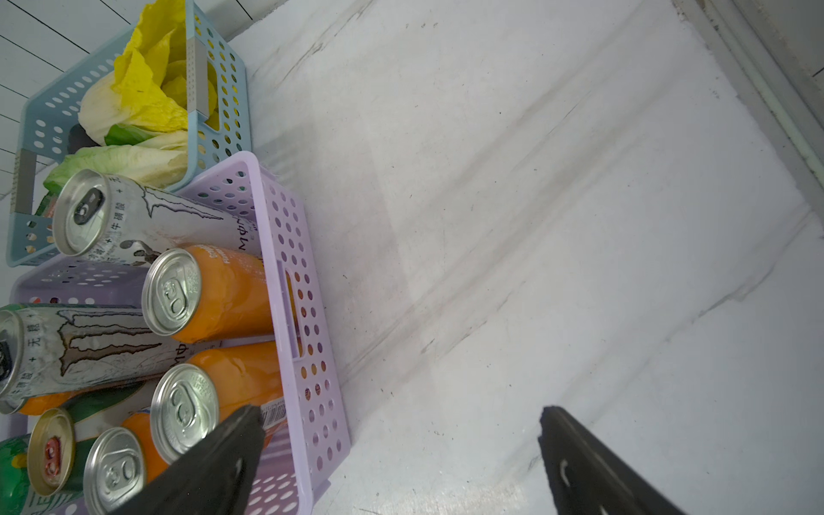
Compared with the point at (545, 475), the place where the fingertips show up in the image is higher.
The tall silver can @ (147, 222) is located 21.2 cm from the end effector's fingertips.
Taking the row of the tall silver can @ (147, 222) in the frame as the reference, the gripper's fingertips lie below it.
